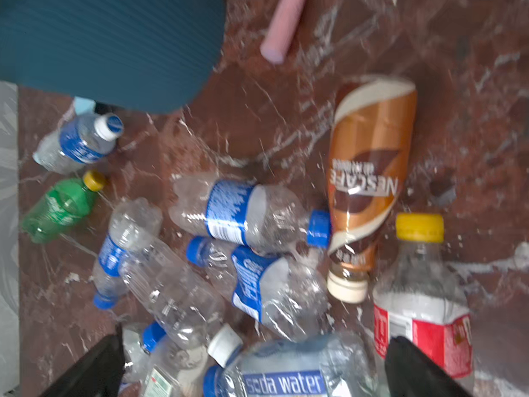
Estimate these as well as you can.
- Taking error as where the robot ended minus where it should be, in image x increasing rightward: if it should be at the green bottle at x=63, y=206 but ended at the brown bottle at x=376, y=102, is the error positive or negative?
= positive
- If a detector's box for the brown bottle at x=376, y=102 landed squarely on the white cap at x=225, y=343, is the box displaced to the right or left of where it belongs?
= left
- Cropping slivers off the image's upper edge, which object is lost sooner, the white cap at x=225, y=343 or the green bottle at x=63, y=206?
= the green bottle
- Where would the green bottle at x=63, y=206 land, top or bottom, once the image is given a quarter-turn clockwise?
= top
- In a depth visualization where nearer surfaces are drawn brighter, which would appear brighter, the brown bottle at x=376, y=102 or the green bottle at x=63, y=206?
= the brown bottle
